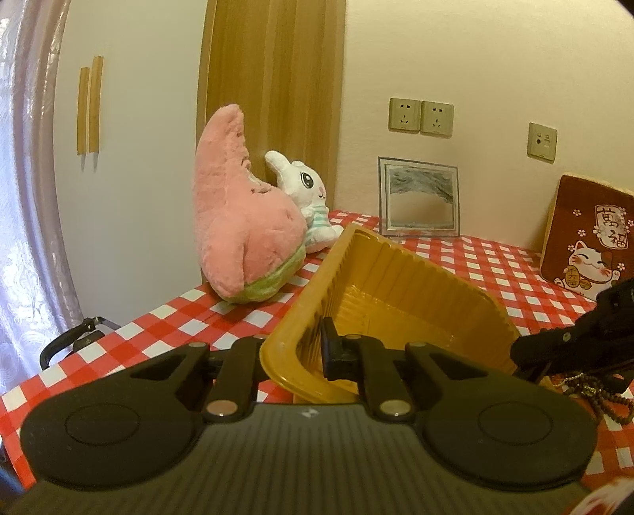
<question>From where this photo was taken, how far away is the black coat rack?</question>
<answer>not in frame</answer>
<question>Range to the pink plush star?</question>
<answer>30.0 centimetres</answer>
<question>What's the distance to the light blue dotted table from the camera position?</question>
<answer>not visible</answer>
